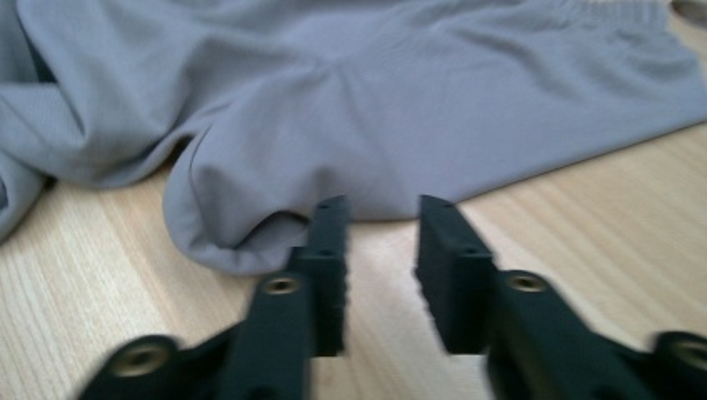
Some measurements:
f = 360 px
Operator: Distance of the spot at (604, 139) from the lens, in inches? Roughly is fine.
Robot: Close to 8 in.
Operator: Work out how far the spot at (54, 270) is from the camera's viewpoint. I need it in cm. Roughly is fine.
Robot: Its depth is about 15 cm.
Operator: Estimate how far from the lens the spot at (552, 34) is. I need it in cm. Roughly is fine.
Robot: Depth: 26 cm.
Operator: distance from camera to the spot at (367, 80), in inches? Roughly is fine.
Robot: That's 9 in.
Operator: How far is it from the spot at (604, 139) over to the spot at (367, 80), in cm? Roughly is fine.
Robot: roughly 14 cm
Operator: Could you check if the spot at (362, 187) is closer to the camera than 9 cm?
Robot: Nope.
